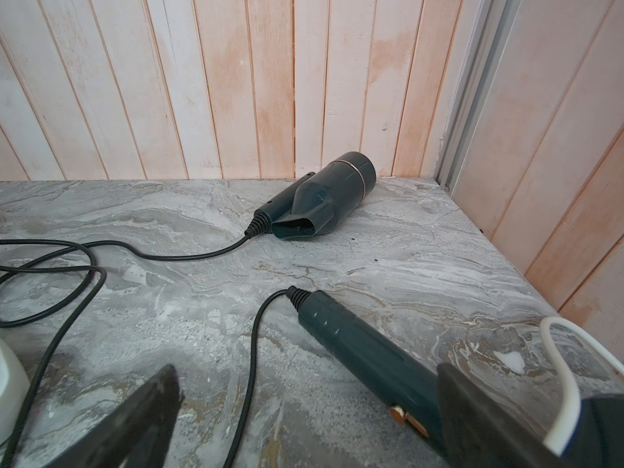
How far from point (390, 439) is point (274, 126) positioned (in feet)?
1.37

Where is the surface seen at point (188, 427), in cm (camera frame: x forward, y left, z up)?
(17.8, 8.3, -12.2)

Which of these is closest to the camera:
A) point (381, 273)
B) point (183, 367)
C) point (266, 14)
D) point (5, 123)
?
point (183, 367)

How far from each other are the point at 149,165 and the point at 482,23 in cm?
57.0

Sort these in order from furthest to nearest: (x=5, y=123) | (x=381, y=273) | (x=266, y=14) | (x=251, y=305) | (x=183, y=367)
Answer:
(x=5, y=123), (x=266, y=14), (x=381, y=273), (x=251, y=305), (x=183, y=367)

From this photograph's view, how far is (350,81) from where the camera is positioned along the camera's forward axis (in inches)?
16.14

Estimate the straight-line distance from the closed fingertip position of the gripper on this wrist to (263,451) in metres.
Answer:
0.11

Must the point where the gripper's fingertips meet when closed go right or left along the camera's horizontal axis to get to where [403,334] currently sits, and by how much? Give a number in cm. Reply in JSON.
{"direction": "right", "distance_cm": 8.0}

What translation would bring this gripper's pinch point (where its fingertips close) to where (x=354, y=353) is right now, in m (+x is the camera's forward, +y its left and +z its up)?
(0.093, -0.030, -0.030)

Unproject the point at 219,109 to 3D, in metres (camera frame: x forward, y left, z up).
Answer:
(0.428, 0.153, 0.193)

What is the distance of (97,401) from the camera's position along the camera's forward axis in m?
0.19

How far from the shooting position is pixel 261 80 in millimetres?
407

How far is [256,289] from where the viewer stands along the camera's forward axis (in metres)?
0.27

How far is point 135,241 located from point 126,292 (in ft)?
0.29

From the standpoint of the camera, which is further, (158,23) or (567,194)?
(158,23)

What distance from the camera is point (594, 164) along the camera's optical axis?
26.5 centimetres

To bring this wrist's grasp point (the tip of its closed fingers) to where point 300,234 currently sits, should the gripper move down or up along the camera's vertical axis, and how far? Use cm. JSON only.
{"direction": "up", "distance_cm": 5.0}

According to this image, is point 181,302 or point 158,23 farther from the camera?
point 158,23

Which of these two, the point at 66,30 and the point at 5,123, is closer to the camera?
the point at 66,30

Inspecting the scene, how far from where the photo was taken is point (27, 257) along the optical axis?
0.30 metres

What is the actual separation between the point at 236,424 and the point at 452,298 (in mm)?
220

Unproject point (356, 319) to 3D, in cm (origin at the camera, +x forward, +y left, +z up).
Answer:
(20.4, -3.4, -6.2)

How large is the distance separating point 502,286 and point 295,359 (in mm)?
228

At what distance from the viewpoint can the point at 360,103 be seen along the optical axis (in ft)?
1.40

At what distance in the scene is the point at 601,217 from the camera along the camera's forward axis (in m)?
0.26

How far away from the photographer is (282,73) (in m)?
0.40

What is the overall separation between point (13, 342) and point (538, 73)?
60.5cm
